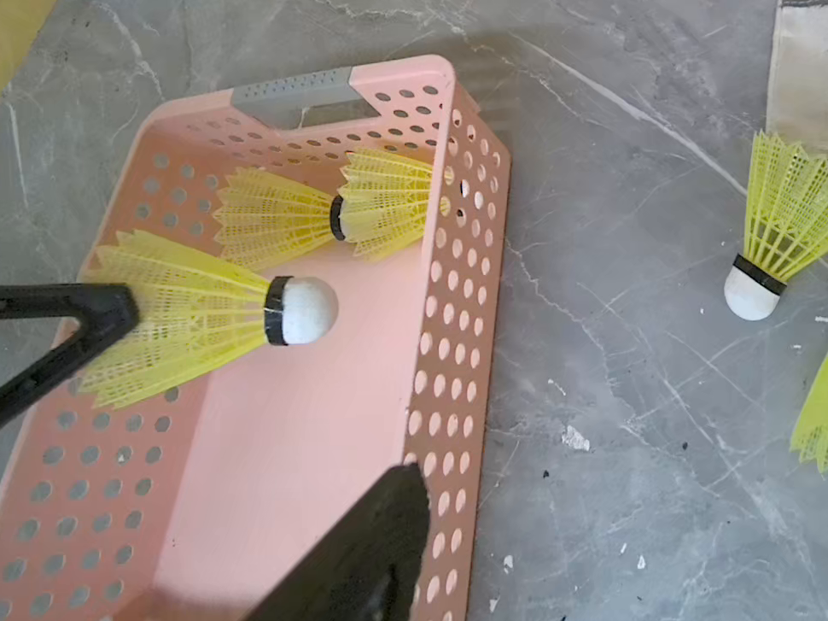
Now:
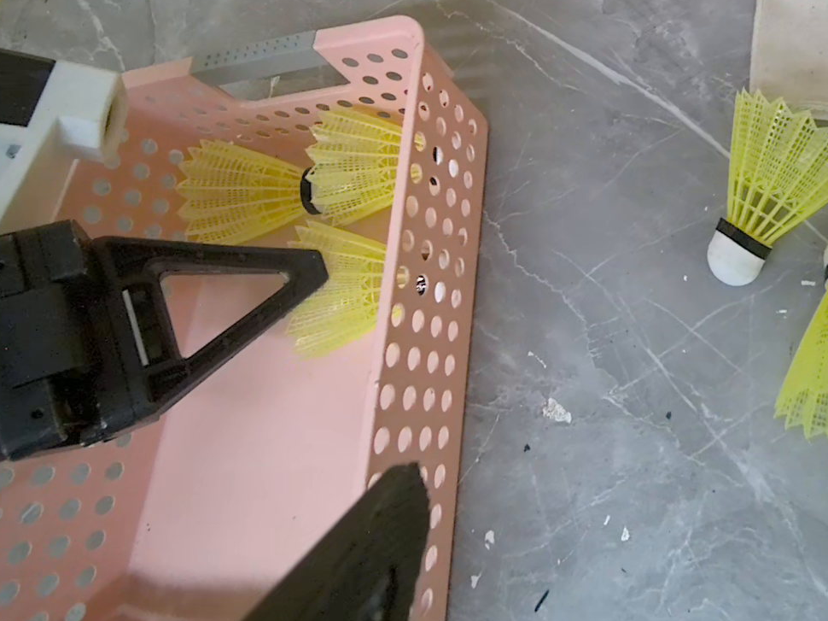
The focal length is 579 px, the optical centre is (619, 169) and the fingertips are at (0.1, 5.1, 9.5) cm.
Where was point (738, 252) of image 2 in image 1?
[754, 287]
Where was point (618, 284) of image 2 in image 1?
[636, 315]
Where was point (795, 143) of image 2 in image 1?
[811, 185]
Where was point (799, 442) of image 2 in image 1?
[812, 475]
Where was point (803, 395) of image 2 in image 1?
[817, 431]
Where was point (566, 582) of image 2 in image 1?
[583, 609]
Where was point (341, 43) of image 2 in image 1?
[375, 79]
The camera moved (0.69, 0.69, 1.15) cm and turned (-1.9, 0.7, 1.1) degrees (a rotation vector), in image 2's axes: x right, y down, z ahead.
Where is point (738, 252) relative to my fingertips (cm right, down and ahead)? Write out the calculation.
In image 1: (754, 287)
Lens distortion: small, but non-square pixels can throw off triangulation
Estimated depth ~ 26.1 cm
Right of the camera ~ 5.4 cm
Down from the camera ~ 3.5 cm
From the fingertips = (right, down, depth) - fingertips = (5.4, 3.5, 26.1) - (0.1, 5.1, 9.5) = (5.3, -1.6, 16.6) cm
If I closed now, would that point be between the fingertips? no
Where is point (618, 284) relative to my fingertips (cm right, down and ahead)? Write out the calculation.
In image 1: (636, 315)
Lens distortion: small
Corrected for the turn = (636, 315) rotated by (1.9, -0.7, -1.1) degrees = (631, 294)
Shift in x = 631 - 618 = 13 px
Pixels from centre = 631 - 619 = 12 px
Depth = (focal length * move right - pixels from centre * move ahead) / shift = (579 * 0.69 - 12 * 1.15) / 13 = (399.51 - 13.8) / 13 = 385.71 / 13 = 29.7 cm
Right of the camera ~ -0.1 cm
Down from the camera ~ 5.5 cm
From the fingertips = (right, down, depth) - fingertips = (-0.1, 5.5, 29.7) - (0.1, 5.1, 9.5) = (-0.2, 0.4, 20.2) cm
If I closed now, would that point be between the fingertips? no
